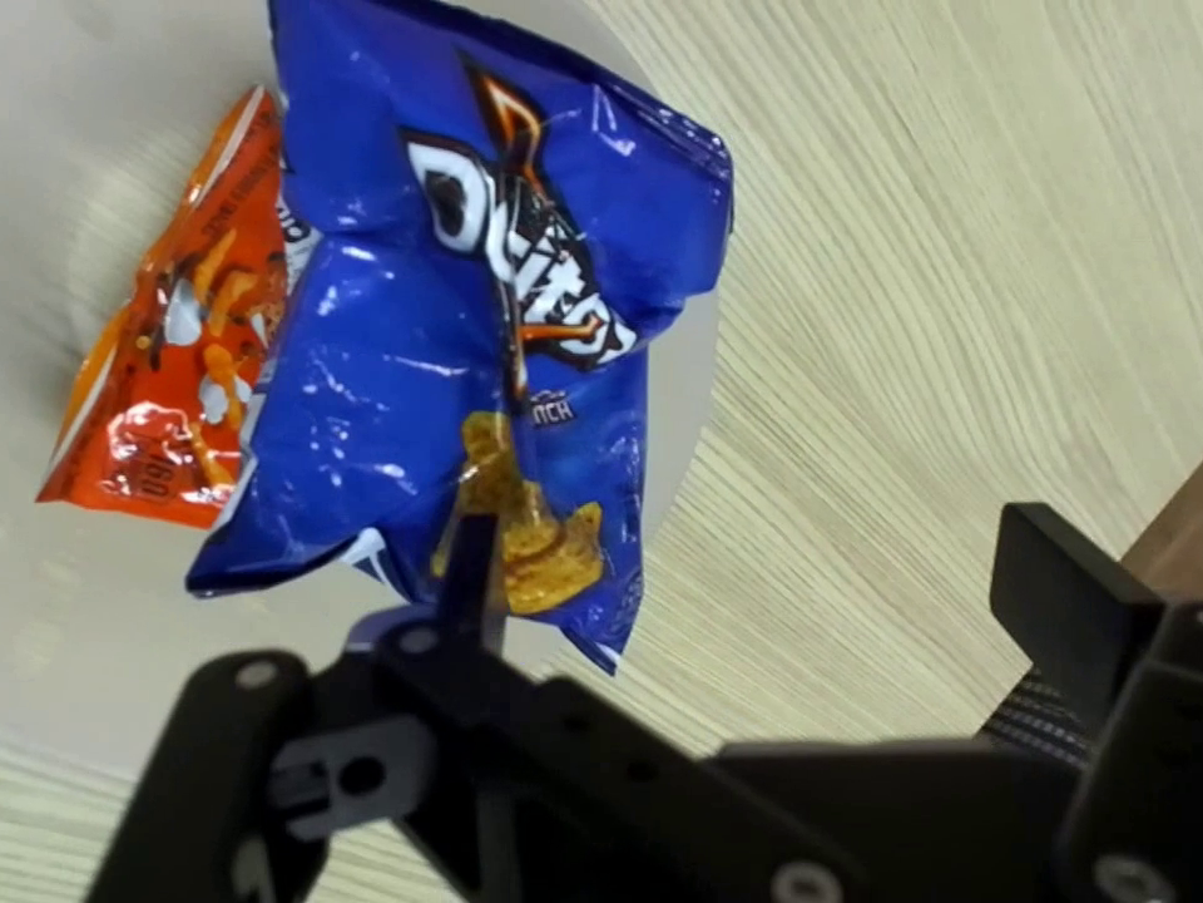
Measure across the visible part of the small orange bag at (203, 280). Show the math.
True span ≈ 11.6 cm
Endpoints: (127, 515), (266, 90)
Span in pixels = sqrt((266 - 127)^2 + (515 - 90)^2) = 447 px
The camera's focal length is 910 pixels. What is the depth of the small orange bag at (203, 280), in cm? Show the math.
Distance = focal length * true span / span in pixels = 910 * 11.6 / 447 = 23.6 cm
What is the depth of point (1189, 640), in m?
0.107
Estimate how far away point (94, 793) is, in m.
0.309
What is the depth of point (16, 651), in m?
0.208
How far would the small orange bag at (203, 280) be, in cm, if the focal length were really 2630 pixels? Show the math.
Distance = focal length * true span / span in pixels = 2630 * 11.6 / 447 = 68.3 cm
